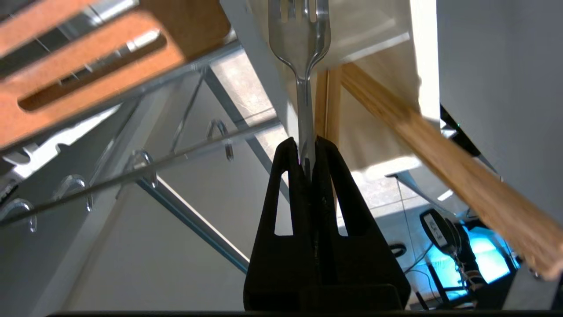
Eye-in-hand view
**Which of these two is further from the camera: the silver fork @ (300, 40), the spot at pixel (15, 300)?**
The spot at pixel (15, 300)

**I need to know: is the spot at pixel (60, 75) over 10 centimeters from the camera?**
Yes

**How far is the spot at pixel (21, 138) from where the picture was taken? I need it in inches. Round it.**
7 inches

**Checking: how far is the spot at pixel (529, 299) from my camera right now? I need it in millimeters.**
261 millimeters

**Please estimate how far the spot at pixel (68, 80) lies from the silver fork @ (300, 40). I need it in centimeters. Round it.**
13 centimeters

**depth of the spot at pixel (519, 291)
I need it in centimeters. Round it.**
27 centimeters

